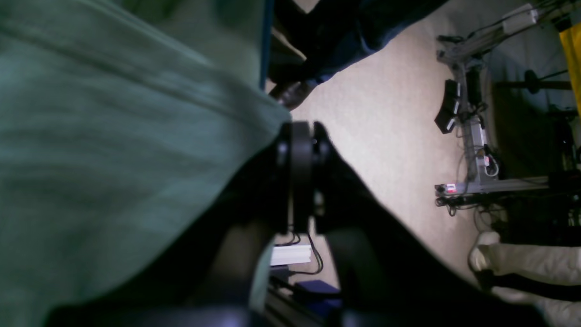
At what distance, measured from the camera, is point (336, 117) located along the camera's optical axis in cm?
116.4

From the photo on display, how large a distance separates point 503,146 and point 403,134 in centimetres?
103.4

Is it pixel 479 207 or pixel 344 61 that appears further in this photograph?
pixel 479 207

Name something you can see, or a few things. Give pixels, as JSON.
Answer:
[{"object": "T-shirt", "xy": [109, 131]}]

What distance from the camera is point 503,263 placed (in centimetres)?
136.8

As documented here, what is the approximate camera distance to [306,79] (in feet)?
3.319

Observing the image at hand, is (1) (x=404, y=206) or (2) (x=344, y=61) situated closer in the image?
(2) (x=344, y=61)

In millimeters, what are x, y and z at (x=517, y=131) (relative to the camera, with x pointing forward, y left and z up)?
(1934, -1757, 245)

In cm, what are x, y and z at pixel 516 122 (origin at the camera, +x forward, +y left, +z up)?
(194.5, -175.9, 31.8)

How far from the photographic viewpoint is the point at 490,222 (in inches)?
64.15

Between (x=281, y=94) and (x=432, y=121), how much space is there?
973 millimetres

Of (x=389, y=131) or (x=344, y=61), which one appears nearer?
(x=344, y=61)

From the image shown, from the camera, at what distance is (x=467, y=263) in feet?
4.874

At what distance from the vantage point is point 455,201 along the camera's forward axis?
1.449 m

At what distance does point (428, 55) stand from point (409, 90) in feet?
1.075

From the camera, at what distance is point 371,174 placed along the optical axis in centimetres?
121.0

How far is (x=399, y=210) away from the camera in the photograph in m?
1.269

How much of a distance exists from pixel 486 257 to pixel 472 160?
1.861ft
